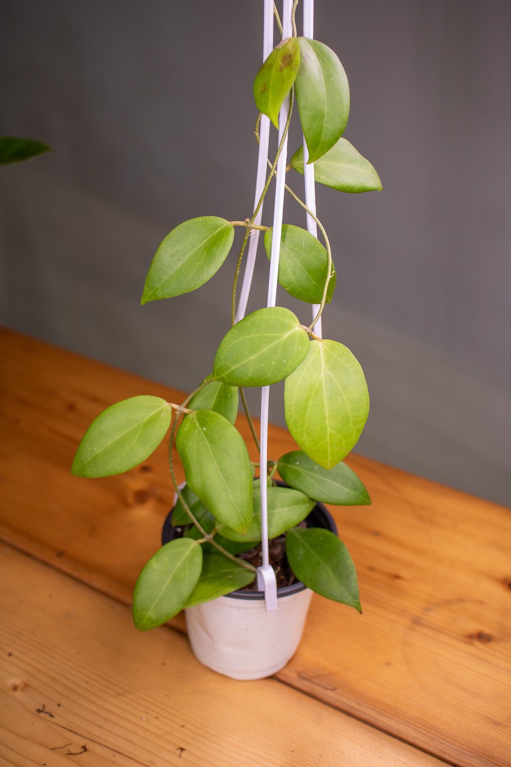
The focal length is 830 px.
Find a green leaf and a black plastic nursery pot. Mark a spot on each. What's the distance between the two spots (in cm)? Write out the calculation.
Green leaf: pixel (327, 402), depth ≈ 42.1 cm
Black plastic nursery pot: pixel (284, 591), depth ≈ 50.6 cm
Offset across the image ≈ 11.9 cm
Depth offset = 50.6 − 42.1 = 8.5 cm
Straight-line distance = √(offset across the image² + depth offset²) = √(11.9² + 8.5²) = 14.6 cm
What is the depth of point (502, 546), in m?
0.665
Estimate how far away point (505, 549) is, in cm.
66.2
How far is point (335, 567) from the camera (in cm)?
50.1
